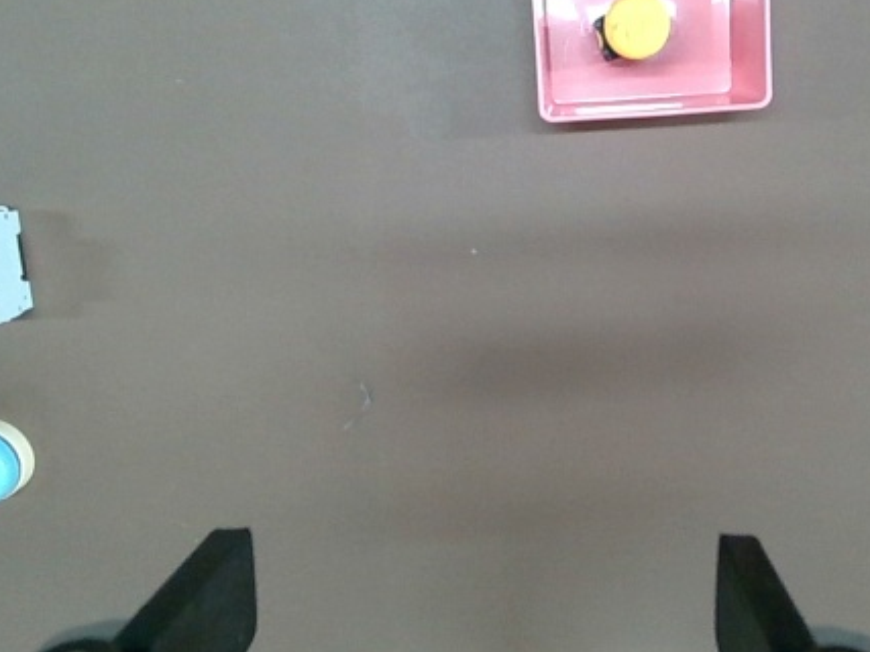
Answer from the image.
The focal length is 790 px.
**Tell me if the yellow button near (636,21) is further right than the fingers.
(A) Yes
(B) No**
A

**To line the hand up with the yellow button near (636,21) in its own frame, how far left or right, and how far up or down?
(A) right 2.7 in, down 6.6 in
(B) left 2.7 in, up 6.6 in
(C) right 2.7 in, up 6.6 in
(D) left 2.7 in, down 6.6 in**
C

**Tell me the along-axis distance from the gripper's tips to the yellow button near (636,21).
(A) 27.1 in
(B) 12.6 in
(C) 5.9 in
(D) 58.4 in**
B

